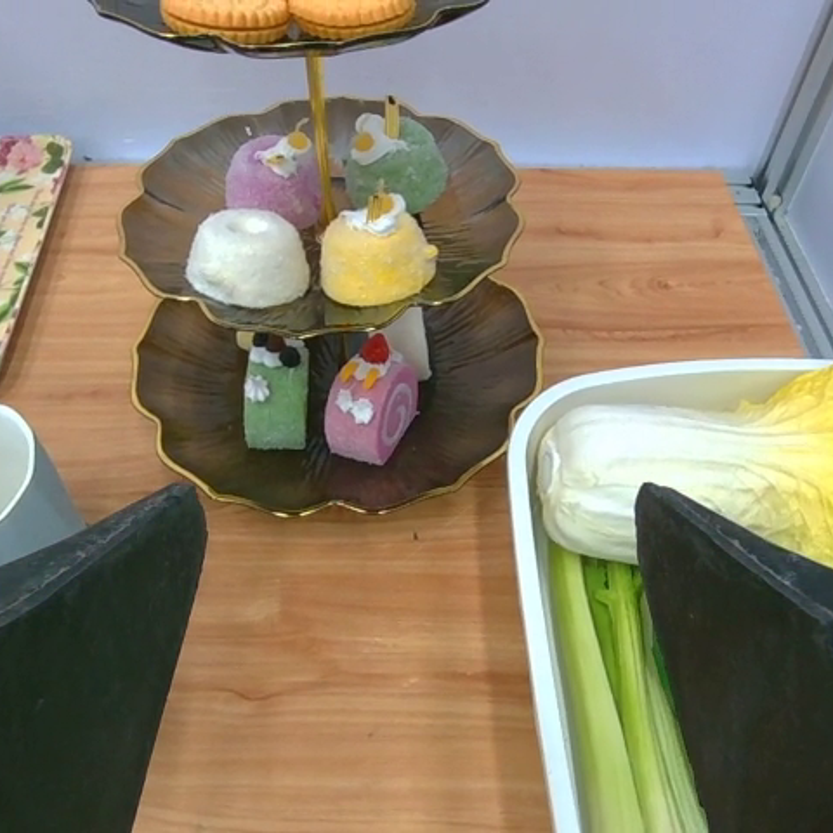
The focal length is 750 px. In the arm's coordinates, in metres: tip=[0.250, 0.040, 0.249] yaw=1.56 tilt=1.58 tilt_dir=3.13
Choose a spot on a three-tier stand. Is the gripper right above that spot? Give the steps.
Three-tier stand: at (485, 342)
Where the gripper would land: (401, 798)
Error right in the picture: about 0.048 m
Error up in the picture: about 0.264 m
Picture right, in the arm's axes = (cos(yaw), sin(yaw)) = (cos(1.56), sin(1.56)) = (0.011, 1.000)
Picture up, in the arm's axes = (-sin(yaw), cos(yaw)) = (-1.000, 0.011)
Move = error right * picture right + error up * picture up = 0.048 * (0.011, 1.000) + 0.264 * (-1.000, 0.011) = (-0.263, 0.051) m
Target = tip + move = (0.250, 0.040) + (-0.263, 0.051) = (-0.013, 0.091) m
Distance to move = sqrt((-0.263)^2 + 0.051^2) = 0.268 m
Lined up (within 0.02 m)? 0.268 >= 0.02, so no
